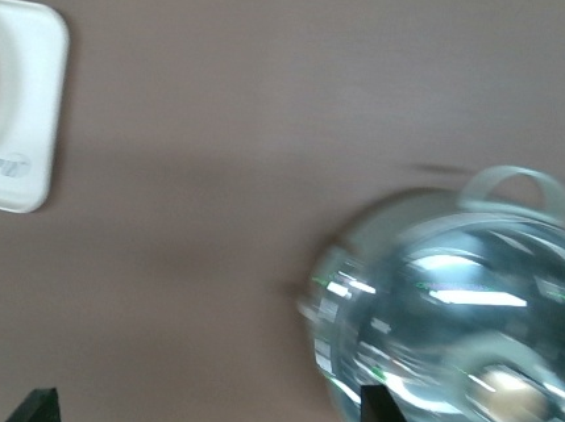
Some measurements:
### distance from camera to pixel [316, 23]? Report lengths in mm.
503 mm

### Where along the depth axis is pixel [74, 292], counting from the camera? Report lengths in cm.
55.9 cm

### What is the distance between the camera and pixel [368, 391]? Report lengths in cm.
14.4 cm

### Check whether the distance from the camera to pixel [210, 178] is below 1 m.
yep

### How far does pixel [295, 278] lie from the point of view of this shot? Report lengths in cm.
54.7 cm

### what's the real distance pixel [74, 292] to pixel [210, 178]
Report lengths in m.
0.205 m

